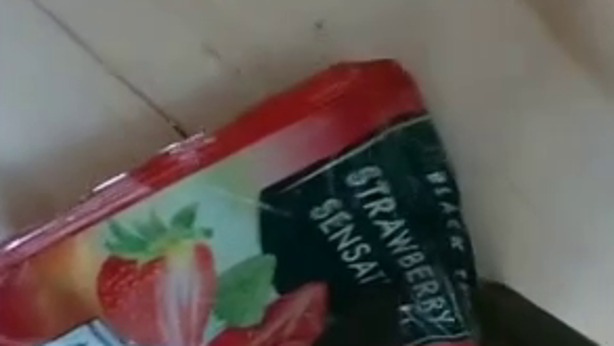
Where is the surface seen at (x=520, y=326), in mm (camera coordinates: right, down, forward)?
(28, 20, 86)

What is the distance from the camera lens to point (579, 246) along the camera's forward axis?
0.10 meters

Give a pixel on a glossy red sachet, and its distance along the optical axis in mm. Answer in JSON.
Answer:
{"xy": [225, 290], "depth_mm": 94}

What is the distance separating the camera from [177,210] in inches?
3.49

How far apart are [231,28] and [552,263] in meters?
0.06

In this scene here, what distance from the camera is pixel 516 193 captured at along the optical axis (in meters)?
0.09

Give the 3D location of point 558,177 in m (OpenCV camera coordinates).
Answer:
(0.034, 0.001, 0.089)

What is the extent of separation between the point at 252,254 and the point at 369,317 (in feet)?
0.06

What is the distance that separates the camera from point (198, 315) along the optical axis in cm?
9.6

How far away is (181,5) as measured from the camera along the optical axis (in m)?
0.08

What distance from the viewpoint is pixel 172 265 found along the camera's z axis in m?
0.09

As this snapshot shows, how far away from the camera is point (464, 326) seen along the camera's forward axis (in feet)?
0.32

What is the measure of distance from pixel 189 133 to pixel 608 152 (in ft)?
0.18

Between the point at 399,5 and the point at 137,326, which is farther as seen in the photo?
the point at 137,326

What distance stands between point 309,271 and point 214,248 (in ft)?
0.04

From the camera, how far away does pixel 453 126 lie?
0.09m

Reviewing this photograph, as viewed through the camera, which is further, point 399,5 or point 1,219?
point 1,219
